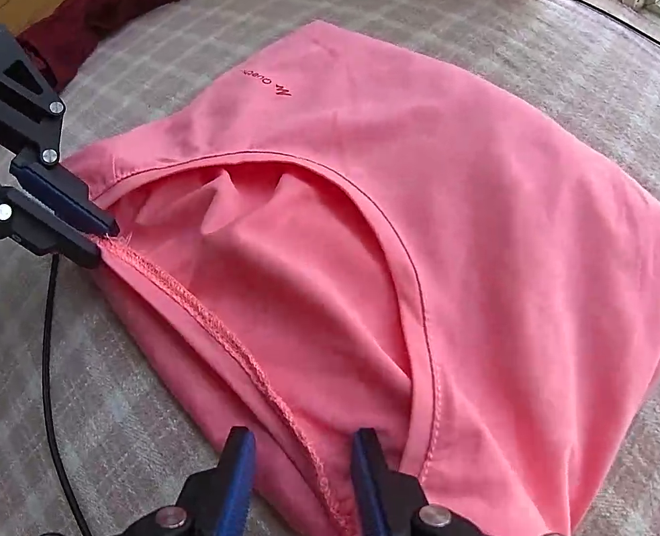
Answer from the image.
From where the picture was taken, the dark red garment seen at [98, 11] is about 324 mm away.
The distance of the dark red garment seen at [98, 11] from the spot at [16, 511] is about 453 mm.
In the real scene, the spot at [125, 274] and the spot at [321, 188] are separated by 92 mm, point to point.
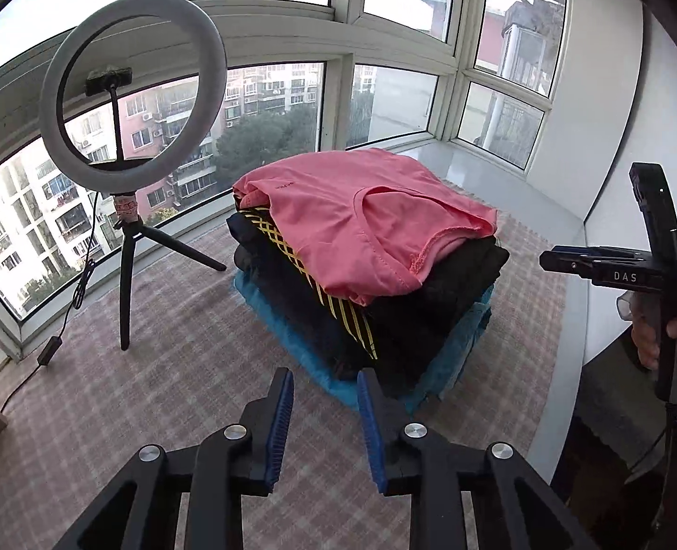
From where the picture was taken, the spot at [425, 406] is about 321 mm away.
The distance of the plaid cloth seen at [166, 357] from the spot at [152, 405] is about 72 mm.
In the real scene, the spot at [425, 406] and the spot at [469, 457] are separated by 288 mm, point to point.
